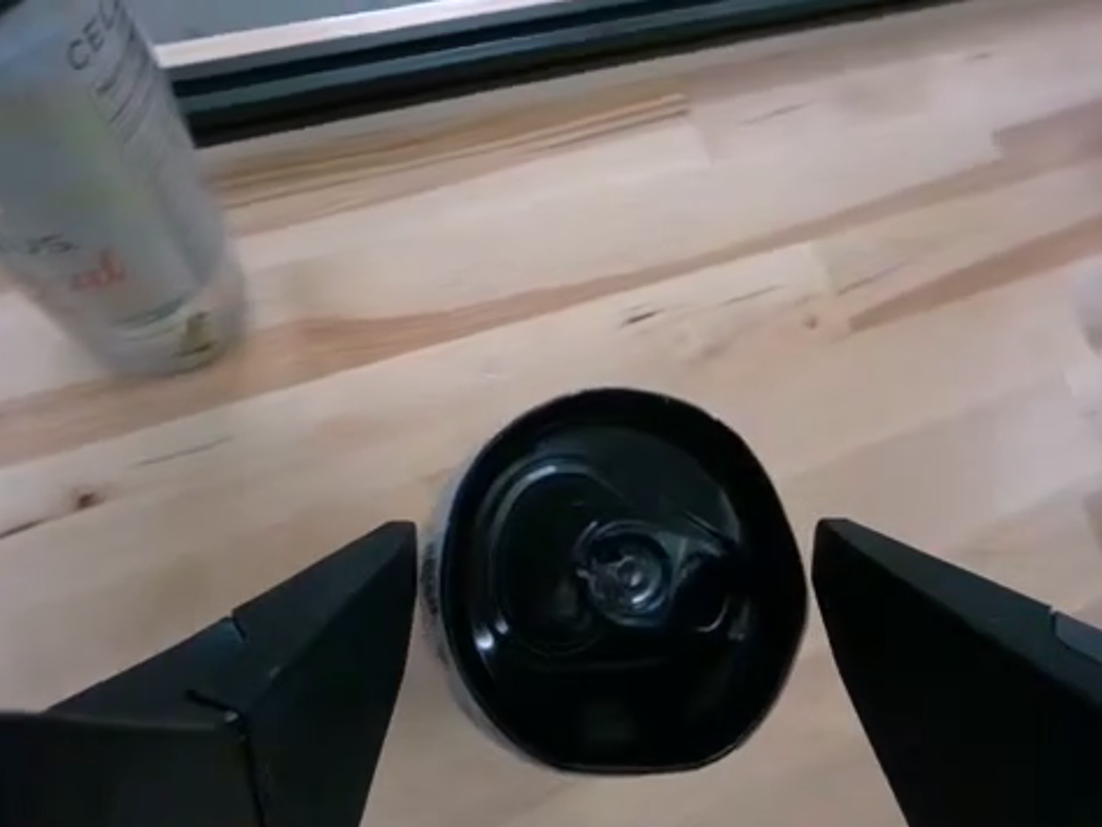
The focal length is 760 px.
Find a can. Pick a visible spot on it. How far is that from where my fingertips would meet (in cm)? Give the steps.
Where the fingertips would meet: at (624, 558), depth ≈ 11.0 cm
Can: at (613, 592), depth ≈ 10.3 cm
Ahead = object depth − fingertip depth = 10.3 − 11.0 = -0.7 cm
Right of the fingertips ≈ -0.2 cm
Down from the fingertips ≈ 0.4 cm
Distance = √(ahead² + right² + down²) = √((-0.7)² + (-0.2)² + 0.4²) = 0.8 cm
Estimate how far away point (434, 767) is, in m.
0.24
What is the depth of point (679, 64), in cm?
32.2
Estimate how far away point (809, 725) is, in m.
0.27
